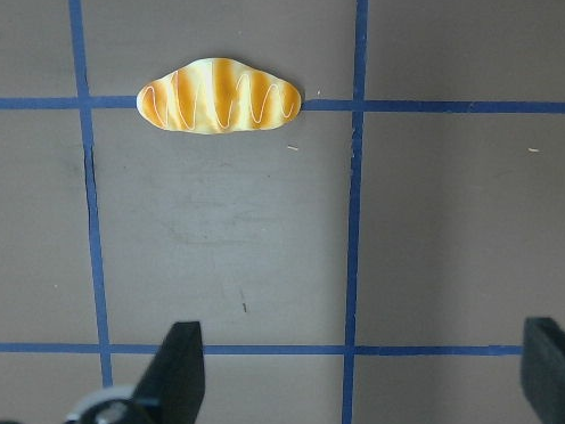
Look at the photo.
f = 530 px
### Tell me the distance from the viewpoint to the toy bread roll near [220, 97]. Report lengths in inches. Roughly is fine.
17

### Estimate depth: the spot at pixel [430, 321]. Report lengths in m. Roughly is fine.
0.51

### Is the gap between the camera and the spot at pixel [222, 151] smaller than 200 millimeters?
no

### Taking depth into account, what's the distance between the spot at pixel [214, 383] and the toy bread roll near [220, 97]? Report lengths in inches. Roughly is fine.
11

